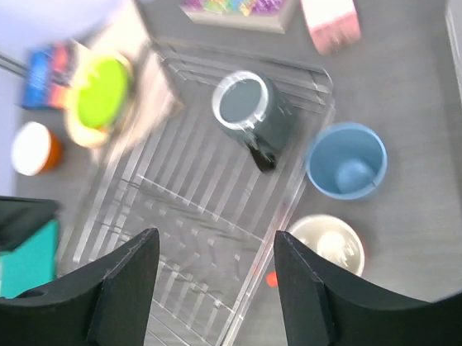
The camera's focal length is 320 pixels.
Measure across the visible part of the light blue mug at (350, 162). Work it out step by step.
Physical size: about 8.0 cm
Edge pixels: (312, 143), (382, 178)
Size in pixels = sqrt((382 - 312)^2 + (178 - 143)^2) = 78 px
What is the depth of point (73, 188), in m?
0.69
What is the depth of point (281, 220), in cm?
46.1
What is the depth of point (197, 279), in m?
0.51
